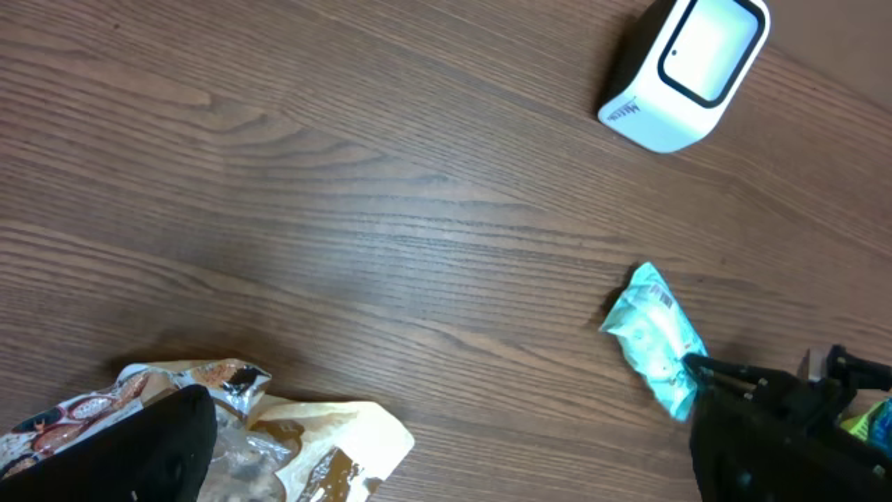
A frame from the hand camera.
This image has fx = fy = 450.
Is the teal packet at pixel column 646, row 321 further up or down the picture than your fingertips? Up
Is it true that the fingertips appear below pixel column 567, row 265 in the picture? Yes
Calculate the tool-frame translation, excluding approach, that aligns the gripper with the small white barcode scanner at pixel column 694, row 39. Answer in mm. Right 199mm and up 67mm
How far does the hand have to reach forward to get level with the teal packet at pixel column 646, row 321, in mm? 261mm
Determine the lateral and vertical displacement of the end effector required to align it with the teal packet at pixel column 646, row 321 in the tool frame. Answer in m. Right 0.17m and down 0.16m
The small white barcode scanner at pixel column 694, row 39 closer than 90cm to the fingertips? Yes
